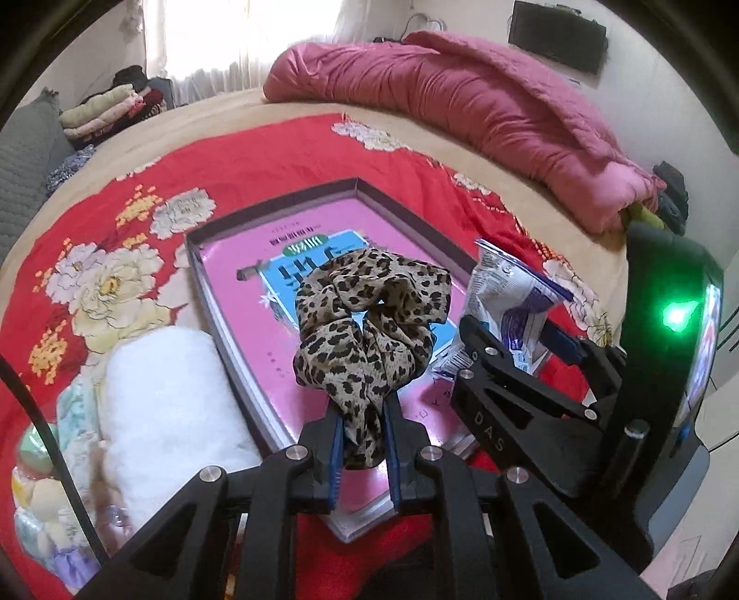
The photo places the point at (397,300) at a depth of 13 cm.
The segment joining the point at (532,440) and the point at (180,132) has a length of 104 cm.
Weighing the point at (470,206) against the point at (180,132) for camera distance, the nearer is the point at (470,206).
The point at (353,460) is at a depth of 10 cm.
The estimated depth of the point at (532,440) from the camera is 8 cm.
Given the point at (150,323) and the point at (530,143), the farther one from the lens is the point at (530,143).
